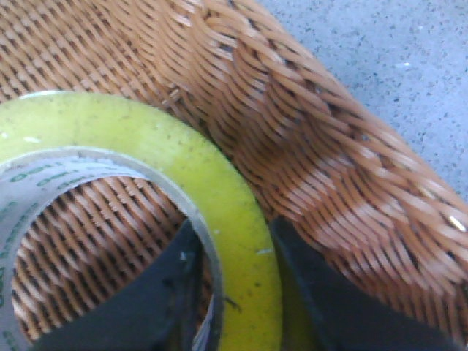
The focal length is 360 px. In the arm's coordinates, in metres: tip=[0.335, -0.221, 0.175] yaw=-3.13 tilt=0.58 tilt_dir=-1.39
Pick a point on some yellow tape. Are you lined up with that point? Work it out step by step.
Yellow tape: pixel (114, 123)
Where the gripper would land: (233, 263)
Error right in the picture ≈ -0.030 m
Error up in the picture ≈ 0.036 m
Picture right, in the arm's axes = (cos(yaw), sin(yaw)) = (cos(-3.13), sin(-3.13)) = (-1.000, -0.012)
Picture up, in the arm's axes = (-sin(yaw), cos(yaw)) = (0.012, -1.000)
Move = error right × picture right + error up × picture up = -0.030 × (-1.000, -0.012) + 0.036 × (0.012, -1.000) = (0.030, -0.036) m
Goal = tip + move = (0.335, -0.221) + (0.030, -0.036) = (0.365, -0.257) m
Distance to move = √(0.030² + (-0.036)²) = 0.047 m
Lined up (within 0.02 m)? 0.047 ≥ 0.02, so no
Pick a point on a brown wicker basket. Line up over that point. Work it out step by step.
Brown wicker basket: pixel (215, 62)
Where the gripper would land: (233, 263)
Error right in the picture ≈ -0.010 m
Error up in the picture ≈ 0.078 m
Picture right, in the arm's axes = (cos(yaw), sin(yaw)) = (cos(-3.13), sin(-3.13)) = (-1.000, -0.012)
Picture up, in the arm's axes = (-sin(yaw), cos(yaw)) = (0.012, -1.000)
Move = error right × picture right + error up × picture up = -0.010 × (-1.000, -0.012) + 0.078 × (0.012, -1.000) = (0.011, -0.078) m
Goal = tip + move = (0.335, -0.221) + (0.011, -0.078) = (0.346, -0.299) m
Distance to move = √(0.011² + (-0.078)²) = 0.079 m
Lined up to begin with (within 0.02 m)? 0.079 ≥ 0.02, so no
